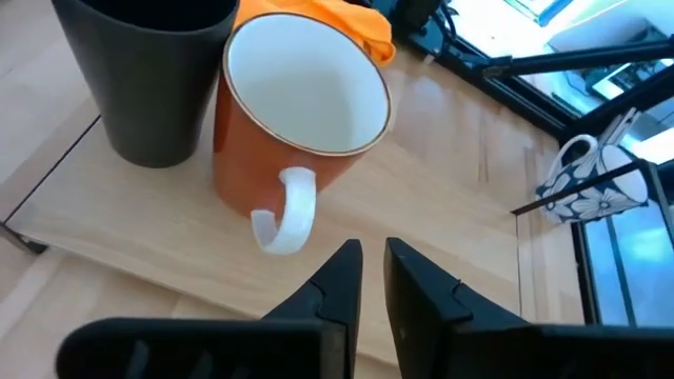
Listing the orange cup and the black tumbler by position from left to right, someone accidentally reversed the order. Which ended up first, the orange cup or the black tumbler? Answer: the orange cup
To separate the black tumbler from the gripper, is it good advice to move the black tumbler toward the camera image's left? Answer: yes
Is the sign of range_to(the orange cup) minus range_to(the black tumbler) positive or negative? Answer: positive
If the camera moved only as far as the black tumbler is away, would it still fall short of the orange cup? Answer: yes
